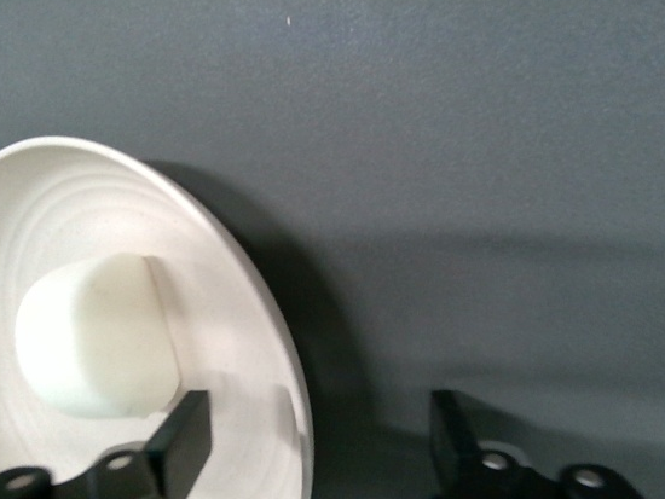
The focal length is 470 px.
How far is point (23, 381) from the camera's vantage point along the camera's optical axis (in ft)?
0.768

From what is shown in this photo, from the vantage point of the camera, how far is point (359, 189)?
152mm

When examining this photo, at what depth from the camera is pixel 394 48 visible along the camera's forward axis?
5.45 inches

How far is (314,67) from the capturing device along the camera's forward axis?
0.492 ft

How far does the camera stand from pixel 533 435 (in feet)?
0.471

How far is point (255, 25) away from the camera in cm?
15.6

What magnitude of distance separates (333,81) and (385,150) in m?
0.028

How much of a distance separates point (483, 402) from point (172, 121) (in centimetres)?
15.0

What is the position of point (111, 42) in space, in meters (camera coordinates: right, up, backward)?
(-0.086, 0.081, -0.183)

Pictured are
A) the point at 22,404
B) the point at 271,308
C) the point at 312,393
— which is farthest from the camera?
the point at 22,404

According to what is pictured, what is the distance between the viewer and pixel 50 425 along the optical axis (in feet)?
0.772

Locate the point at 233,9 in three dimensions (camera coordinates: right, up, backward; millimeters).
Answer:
(-33, 82, -158)

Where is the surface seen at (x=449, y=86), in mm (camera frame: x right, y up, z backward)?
(34, 47, -134)

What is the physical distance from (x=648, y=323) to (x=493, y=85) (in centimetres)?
7.8

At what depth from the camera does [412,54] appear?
0.136 metres

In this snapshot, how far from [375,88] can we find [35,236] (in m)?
0.166

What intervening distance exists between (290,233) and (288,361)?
44mm

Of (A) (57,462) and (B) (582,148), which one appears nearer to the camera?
(B) (582,148)

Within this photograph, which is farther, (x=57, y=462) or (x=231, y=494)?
(x=57, y=462)

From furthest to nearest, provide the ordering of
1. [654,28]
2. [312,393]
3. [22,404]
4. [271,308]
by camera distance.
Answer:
1. [22,404]
2. [312,393]
3. [271,308]
4. [654,28]

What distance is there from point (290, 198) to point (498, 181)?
69mm

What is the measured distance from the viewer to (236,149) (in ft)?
0.554

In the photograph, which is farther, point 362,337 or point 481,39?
point 362,337
